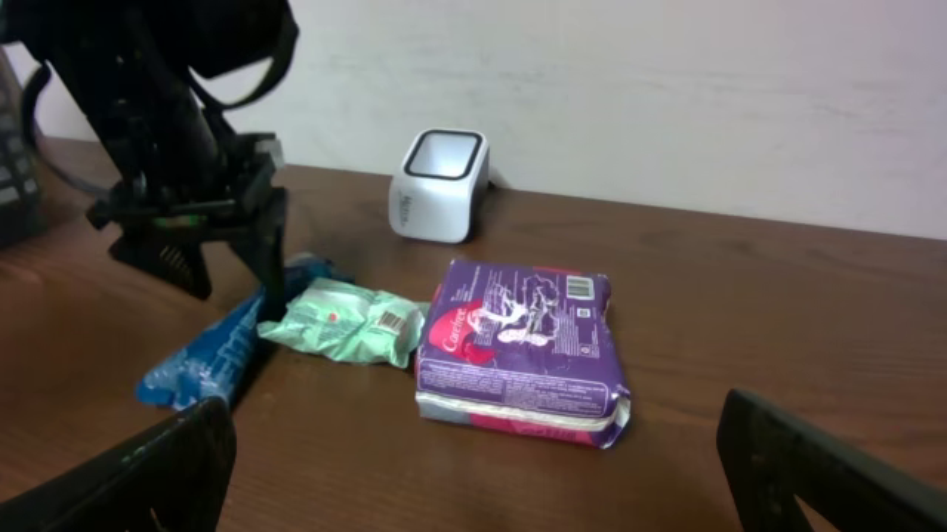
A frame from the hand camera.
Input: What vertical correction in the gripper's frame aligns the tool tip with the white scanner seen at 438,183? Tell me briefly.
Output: The gripper should go 0.055 metres down.
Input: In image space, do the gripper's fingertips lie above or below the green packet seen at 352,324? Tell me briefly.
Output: The gripper's fingertips appear below the green packet seen at 352,324 in the photo.
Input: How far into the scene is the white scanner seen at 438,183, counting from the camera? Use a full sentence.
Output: The distance from the camera to the white scanner seen at 438,183 comes out to 0.477 metres.
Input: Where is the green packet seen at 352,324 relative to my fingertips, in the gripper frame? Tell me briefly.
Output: You'd move 0.083 metres left, 0.108 metres down and 0.218 metres forward.
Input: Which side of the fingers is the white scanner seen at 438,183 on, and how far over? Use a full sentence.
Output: The side offset from the fingertips to the white scanner seen at 438,183 works out to 0.033 metres left.
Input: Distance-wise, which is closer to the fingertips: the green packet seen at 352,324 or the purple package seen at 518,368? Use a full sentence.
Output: Given the green packet seen at 352,324 and the purple package seen at 518,368, the closer one to the gripper is the purple package.
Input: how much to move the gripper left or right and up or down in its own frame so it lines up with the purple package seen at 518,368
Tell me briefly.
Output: It's 0.027 metres right and 0.095 metres down.
